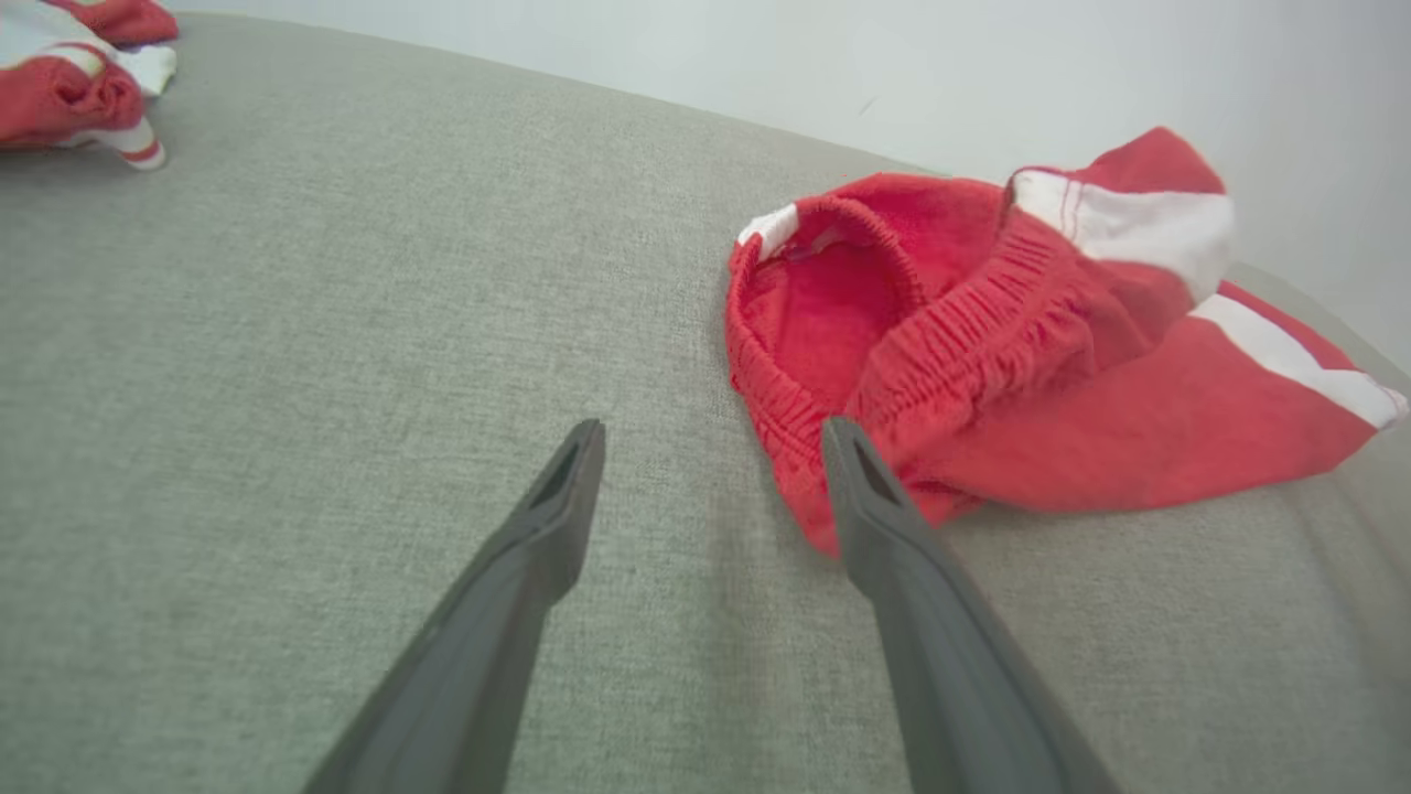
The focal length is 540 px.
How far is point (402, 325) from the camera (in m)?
0.17
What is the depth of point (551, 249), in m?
0.20
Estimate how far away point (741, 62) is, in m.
0.53
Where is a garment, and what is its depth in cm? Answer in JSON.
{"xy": [1011, 321], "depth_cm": 13.8}
